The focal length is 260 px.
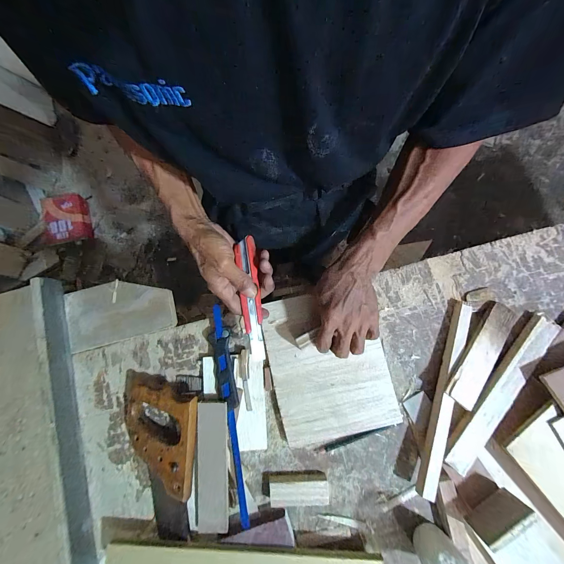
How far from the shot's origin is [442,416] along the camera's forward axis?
14.67 inches

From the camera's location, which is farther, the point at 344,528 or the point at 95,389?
the point at 95,389

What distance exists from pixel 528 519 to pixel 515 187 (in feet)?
5.55

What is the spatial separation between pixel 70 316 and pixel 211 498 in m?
0.36

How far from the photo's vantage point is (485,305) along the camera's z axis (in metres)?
0.41

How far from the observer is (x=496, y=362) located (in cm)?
39.2

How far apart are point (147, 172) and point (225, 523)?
484 mm

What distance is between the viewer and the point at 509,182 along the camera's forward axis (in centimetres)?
146.1

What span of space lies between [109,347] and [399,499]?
1.640ft

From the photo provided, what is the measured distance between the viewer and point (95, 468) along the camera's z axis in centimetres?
39.9

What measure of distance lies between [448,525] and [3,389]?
683mm

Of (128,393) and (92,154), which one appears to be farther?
(92,154)

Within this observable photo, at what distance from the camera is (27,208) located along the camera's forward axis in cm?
148.9

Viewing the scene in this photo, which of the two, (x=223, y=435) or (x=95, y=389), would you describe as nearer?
(x=223, y=435)

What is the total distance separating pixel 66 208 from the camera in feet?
4.29

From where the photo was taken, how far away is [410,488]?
0.38 m

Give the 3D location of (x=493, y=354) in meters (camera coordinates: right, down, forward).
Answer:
(0.319, 0.109, 0.394)

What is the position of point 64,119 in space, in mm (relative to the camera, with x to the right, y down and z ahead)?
(-1290, -964, 1545)

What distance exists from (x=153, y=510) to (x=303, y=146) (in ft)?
1.73

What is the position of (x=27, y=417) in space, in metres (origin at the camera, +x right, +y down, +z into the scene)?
(-0.389, 0.208, 0.399)

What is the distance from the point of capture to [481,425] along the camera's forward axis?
369mm
